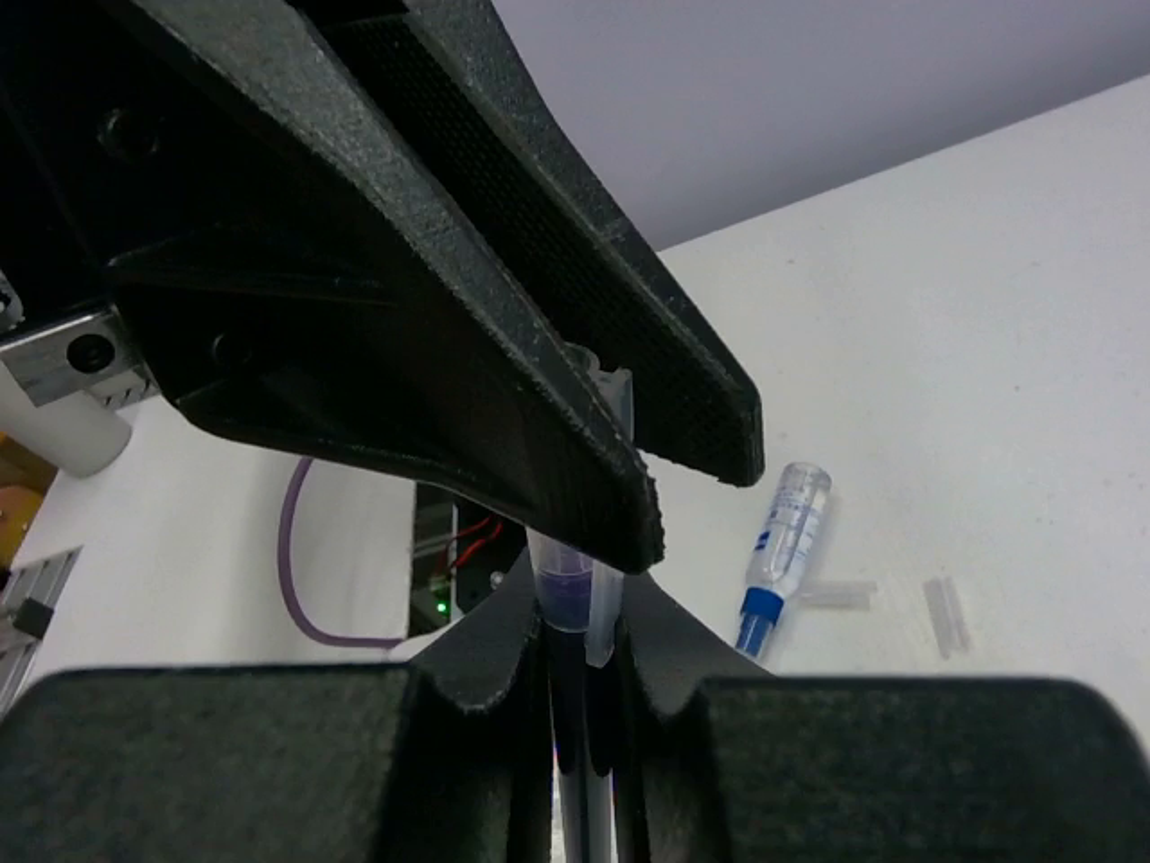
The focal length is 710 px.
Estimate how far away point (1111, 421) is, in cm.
43.0
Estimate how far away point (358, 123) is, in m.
0.070
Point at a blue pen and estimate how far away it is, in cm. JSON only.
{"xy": [777, 567], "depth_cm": 42.0}
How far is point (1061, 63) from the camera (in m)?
0.639
